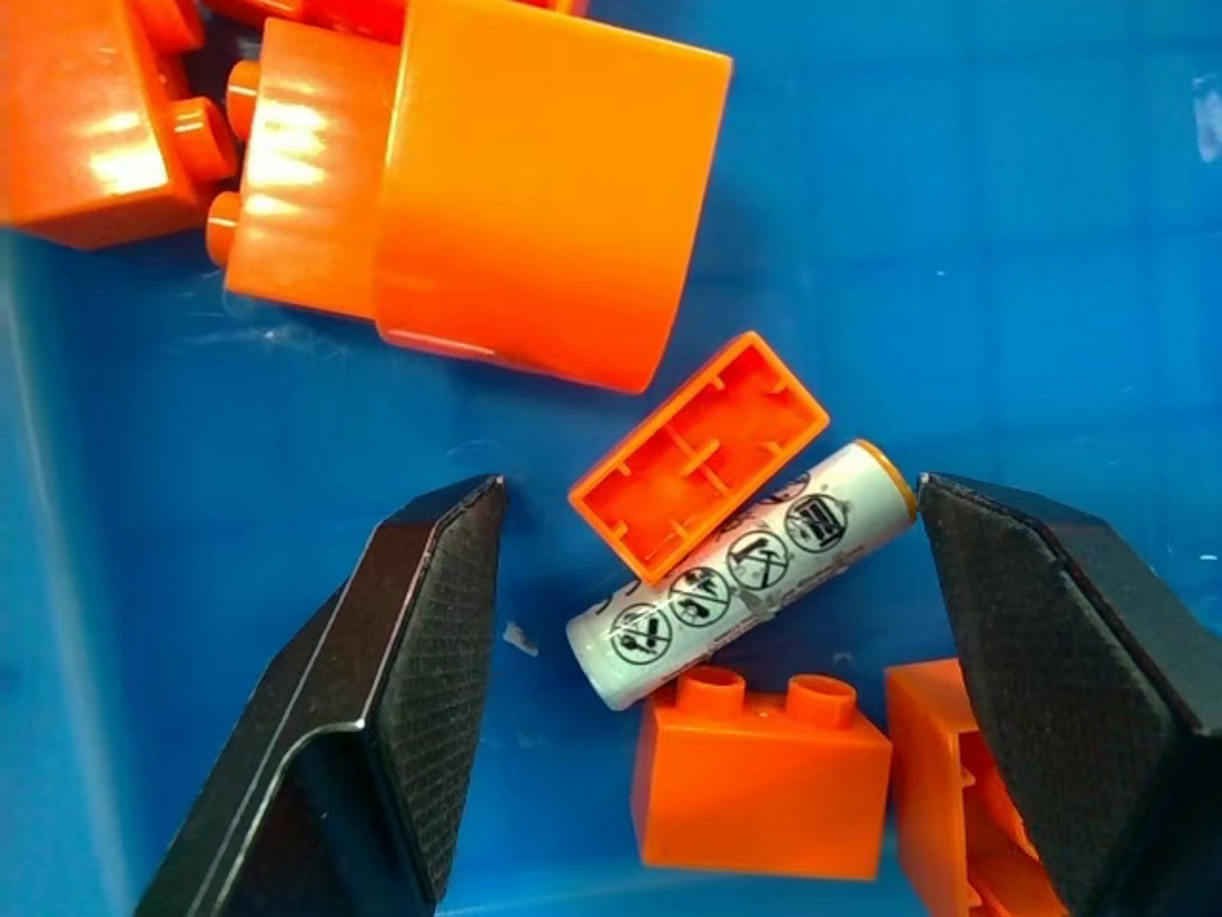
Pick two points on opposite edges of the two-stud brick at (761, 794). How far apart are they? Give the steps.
Actual size ≈ 2.4 cm
Edges: (755, 872), (769, 693)
Size in the image = √((769 − 755)² + (872 − 693)²) = 180 px
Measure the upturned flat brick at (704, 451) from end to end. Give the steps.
Actual size ≈ 3.2 cm
Edges: (607, 541), (791, 373)
Size in the image = √((791 − 607)² + (541 − 373)²) = 249 px
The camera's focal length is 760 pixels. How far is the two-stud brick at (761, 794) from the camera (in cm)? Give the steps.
Depth = focal length × actual size / size in the image = 760 × 2.4 / 180 = 10.1 cm
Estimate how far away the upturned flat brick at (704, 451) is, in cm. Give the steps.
Depth = focal length × actual size / size in the image = 760 × 3.2 / 249 = 9.8 cm
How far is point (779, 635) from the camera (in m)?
0.11
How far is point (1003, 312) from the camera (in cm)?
11.2
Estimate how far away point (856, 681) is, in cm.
11.5
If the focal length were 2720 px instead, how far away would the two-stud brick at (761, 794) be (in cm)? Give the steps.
Depth = focal length × actual size / size in the image = 2720 × 2.4 / 180 = 36.3 cm
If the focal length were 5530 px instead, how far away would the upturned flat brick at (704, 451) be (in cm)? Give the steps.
Depth = focal length × actual size / size in the image = 5530 × 3.2 / 249 = 71.1 cm
